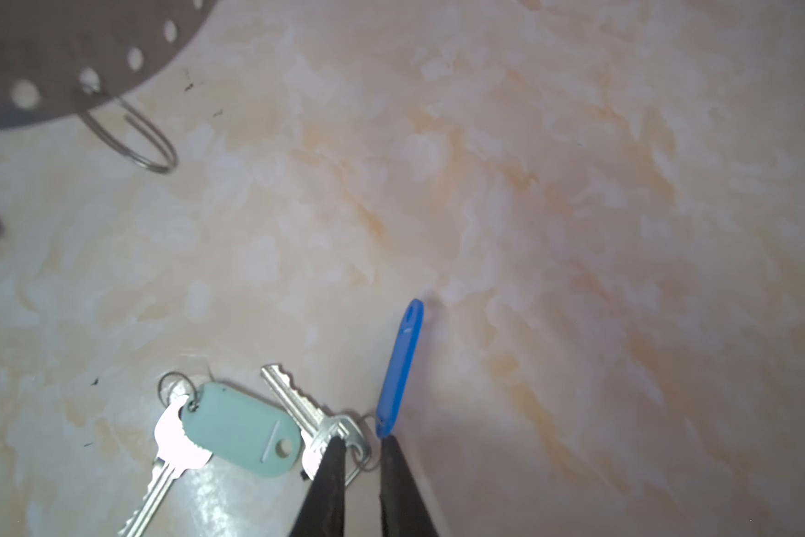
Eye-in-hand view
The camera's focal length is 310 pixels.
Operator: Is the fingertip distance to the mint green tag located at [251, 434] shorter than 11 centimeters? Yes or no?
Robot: Yes.
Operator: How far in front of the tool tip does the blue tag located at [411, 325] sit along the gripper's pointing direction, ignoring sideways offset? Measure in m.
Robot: 0.039
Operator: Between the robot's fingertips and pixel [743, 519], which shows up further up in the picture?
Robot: The robot's fingertips.
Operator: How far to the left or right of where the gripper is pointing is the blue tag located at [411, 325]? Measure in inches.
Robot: 0.7 to the right
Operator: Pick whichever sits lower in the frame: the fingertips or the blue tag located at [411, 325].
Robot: The fingertips.
